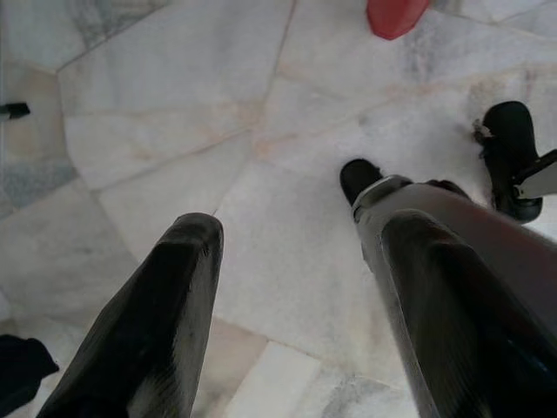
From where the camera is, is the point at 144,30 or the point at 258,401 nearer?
the point at 144,30

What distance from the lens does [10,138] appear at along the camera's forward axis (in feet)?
2.223

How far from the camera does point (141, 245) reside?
0.675 m

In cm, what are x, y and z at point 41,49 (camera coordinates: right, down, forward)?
(-44.1, -29.6, 64.1)

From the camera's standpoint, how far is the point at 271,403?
69.2cm

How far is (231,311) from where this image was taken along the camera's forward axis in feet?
2.201

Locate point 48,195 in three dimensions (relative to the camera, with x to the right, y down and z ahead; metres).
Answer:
(-0.457, -0.031, 0.686)

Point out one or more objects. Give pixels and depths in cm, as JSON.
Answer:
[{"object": "marble floor", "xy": [175, 114], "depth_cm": 62.7}]

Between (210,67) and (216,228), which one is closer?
(216,228)

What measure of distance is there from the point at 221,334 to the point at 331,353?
0.210 meters

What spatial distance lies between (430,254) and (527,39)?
0.657 meters

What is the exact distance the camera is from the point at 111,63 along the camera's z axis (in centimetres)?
62.7

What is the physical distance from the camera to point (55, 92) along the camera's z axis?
0.650 m

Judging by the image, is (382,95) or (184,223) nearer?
(184,223)

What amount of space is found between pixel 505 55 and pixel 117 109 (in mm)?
662

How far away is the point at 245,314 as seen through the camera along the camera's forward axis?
2.191 feet

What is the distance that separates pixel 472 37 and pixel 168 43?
0.502 m

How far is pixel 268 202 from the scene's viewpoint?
0.632m
